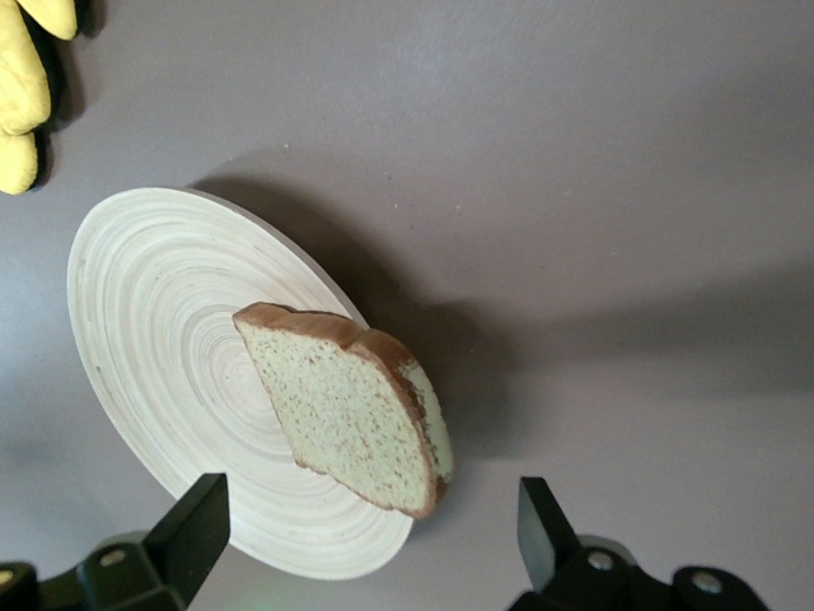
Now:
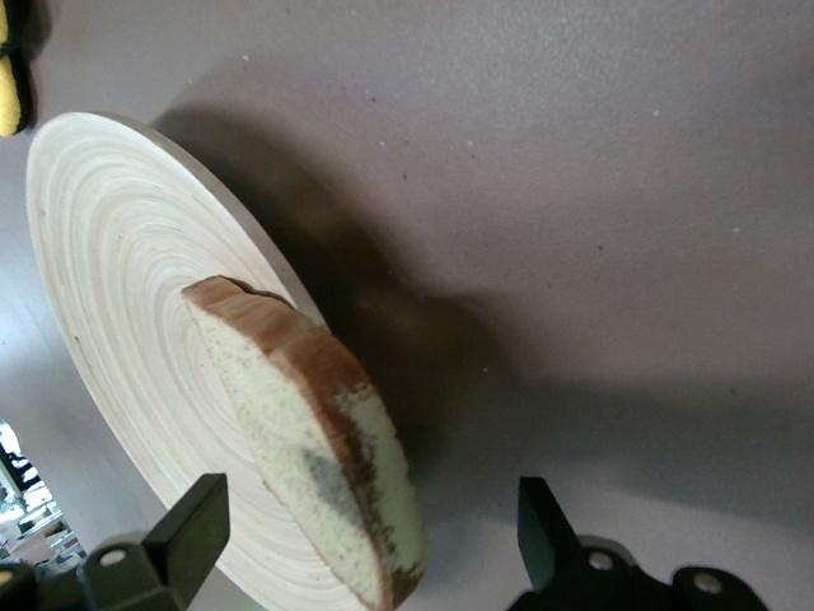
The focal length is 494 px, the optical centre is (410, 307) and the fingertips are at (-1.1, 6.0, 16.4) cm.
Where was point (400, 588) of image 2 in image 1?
[439, 490]
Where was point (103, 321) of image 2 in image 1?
[126, 351]
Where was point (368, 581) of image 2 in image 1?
[416, 491]
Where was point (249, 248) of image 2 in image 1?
[308, 280]
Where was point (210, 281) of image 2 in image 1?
[256, 307]
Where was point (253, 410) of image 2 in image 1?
[307, 397]
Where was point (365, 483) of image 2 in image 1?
[421, 418]
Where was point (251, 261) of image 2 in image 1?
[301, 289]
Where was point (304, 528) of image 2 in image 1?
[348, 482]
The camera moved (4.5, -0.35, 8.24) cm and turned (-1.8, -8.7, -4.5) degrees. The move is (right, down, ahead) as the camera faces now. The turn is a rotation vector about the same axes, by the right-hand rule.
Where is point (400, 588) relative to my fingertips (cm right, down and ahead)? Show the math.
Match in image 1: (439, 490)
Lens distortion: small
Corrected for the turn = (439, 490) rotated by (1.8, 8.7, 4.5) degrees = (501, 480)
Shift in y = 480 - 588 = -108 px
Pixels from centre = 480 - 307 = 173 px
Depth = (focal length * move down - pixels from centre * move ahead) / shift = (494 * (-0.35) - 173 * 8.24) / (-108) = (-172.9 - 1425.52) / (-108) = -1598.42 / (-108) = 14.8 cm
Right of the camera = (x - centre x) * depth / focal length = (400 - 410) * 14.8 / 494 = -0.3 cm
Down from the camera = (y - centre y) * depth / focal length = (588 - 307) * 14.8 / 494 = 8.4 cm
Offset = (right, down, depth) - fingertips = (-0.3, 8.4, 14.8) - (-1.1, 6.0, 16.4) = (0.8, 2.4, -1.6) cm
Between the fingers? no
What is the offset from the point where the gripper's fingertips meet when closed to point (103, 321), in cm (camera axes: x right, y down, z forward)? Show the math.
Match in image 1: (126, 351)
Lens distortion: small
Corrected for the turn = (126, 351) rotated by (1.8, 8.7, 4.5) degrees = (217, 315)
Shift in x = 217 - 103 = 114 px
Pixels from centre = 217 - 410 = -193 px
Depth = (focal length * move right - pixels from centre * move ahead) / shift = (494 * 4.5 - (-193) * 8.24) / 114 = (2223 - (-1590.32)) / 114 = 3813.32 / 114 = 33.5 cm
Right of the camera ≈ -21.1 cm
Down from the camera ≈ 0.9 cm
Offset = (right, down, depth) - fingertips = (-21.1, 0.9, 33.5) - (-1.1, 6.0, 16.4) = (-20.0, -5.1, 17.1) cm
Between the fingers? no
